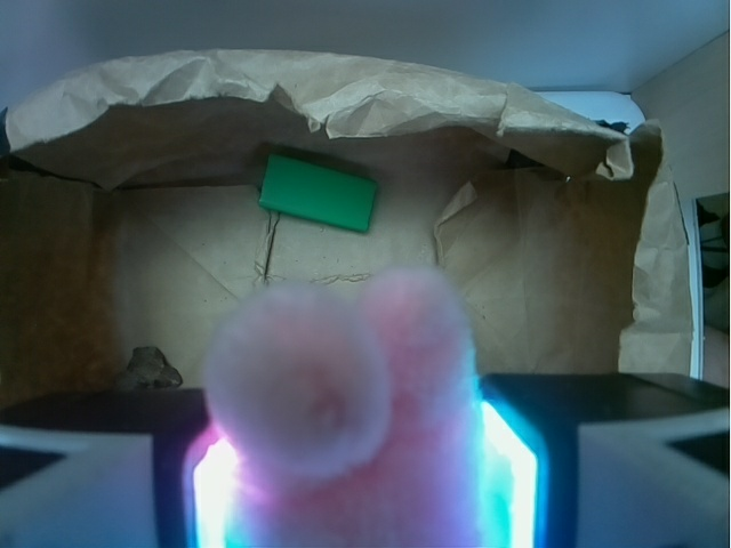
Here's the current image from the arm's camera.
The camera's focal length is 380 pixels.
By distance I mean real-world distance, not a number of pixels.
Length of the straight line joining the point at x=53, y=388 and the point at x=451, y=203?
About 23.1 centimetres.
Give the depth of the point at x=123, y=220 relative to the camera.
Somewhere near 21.2 centimetres.
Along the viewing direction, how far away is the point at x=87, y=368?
Roughly 19.5 centimetres.
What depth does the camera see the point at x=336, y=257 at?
Roughly 21.8 centimetres.
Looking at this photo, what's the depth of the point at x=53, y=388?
It's roughly 17.4 centimetres from the lens.
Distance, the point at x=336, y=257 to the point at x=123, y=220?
It's about 12.4 centimetres.
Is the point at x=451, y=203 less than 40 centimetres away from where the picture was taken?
yes
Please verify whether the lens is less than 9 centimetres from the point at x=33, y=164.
no
